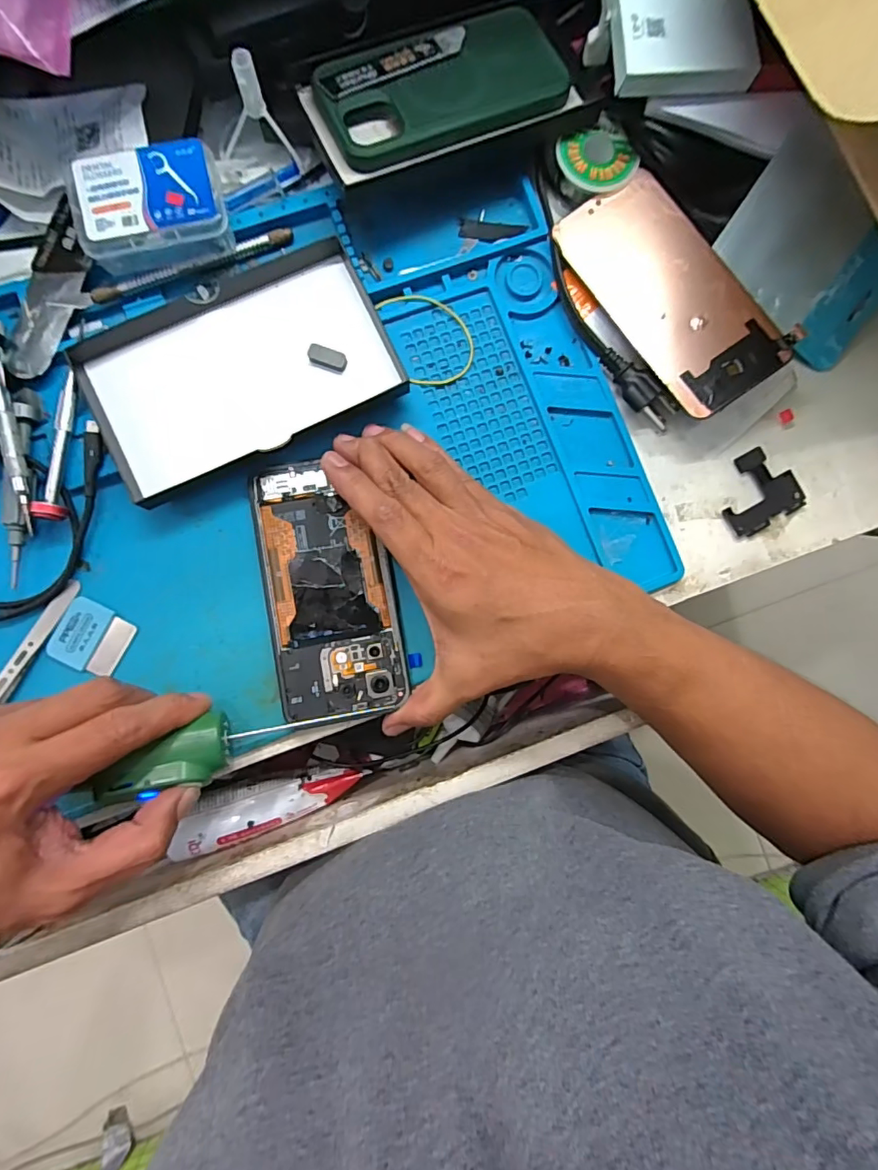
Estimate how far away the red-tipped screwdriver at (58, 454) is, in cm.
29.7
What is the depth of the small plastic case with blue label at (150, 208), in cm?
29.6
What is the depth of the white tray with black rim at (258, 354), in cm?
31.0
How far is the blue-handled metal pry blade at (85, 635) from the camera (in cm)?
30.7
